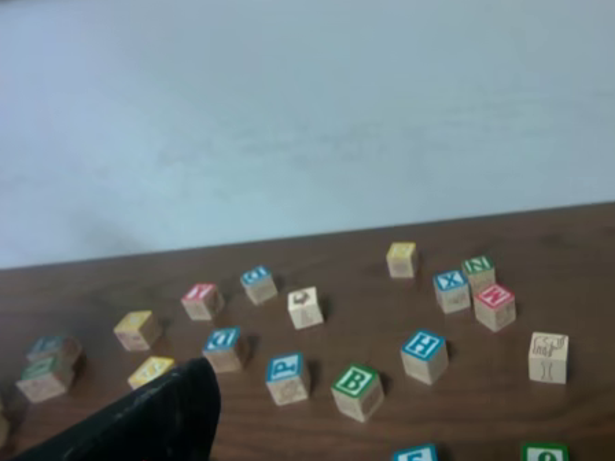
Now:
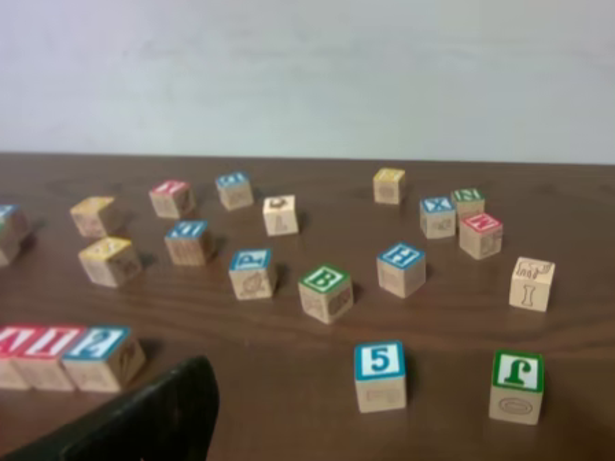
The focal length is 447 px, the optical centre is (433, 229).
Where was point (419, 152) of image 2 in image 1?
[426, 215]
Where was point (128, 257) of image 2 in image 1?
[171, 375]
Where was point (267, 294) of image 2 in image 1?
[303, 396]
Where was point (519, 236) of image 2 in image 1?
[532, 300]
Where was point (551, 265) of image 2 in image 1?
[564, 338]
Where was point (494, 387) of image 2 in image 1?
out of view
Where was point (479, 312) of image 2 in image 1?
[503, 391]
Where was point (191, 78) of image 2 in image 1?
[204, 178]
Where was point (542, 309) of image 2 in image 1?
[562, 381]
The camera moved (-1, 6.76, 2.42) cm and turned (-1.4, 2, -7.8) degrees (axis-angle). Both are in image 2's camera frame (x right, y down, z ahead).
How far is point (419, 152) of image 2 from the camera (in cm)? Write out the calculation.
Same point in image 1: (426, 215)
Lens distortion: small
Without the rotation = (426, 215) rotated by (1.4, -2, 7.8) degrees = (413, 202)
Disparity in y = 202 - 152 = 50 px
Pixels from centre = 202 - 229 = -27 px
Depth = (focal length · move down - pixels from centre · move ahead) / disparity = (447 · 6.76 - (-27) · 2.42) / 50 = (3021.72 - (-65.34)) / 50 = 3087.06 / 50 = 61.7 cm
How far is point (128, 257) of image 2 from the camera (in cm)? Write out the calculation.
Same point in image 1: (171, 375)
Lens distortion: small
Without the rotation = (171, 375) rotated by (1.4, -2, 7.8) degrees = (134, 328)
Disparity in y = 328 - 257 = 71 px
Pixels from centre = 328 - 229 = 99 px
Depth = (focal length · move down - pixels from centre · move ahead) / disparity = (447 · 6.76 - 99 · 2.42) / 71 = (3021.72 - 239.58) / 71 = 2782.14 / 71 = 39.2 cm
